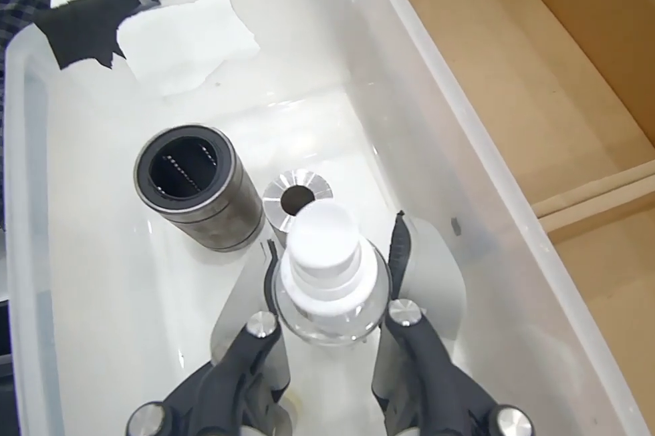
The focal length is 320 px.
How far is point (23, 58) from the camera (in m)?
0.15
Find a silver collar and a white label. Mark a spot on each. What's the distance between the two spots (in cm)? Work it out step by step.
Silver collar: at (296, 196), depth ≈ 17.6 cm
White label: at (186, 45), depth ≈ 18.3 cm
Offset in the image plane ≈ 11.2 cm
Depth offset = 18.3 - 17.6 = 0.7 cm
Straight-line distance = √(offset in the image plane² + depth offset²) = √(11.2² + 0.7²) = 11.2 cm
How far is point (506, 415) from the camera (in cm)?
6.8
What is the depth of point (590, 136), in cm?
23.6
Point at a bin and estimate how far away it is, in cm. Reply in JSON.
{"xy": [462, 123], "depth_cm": 13.2}
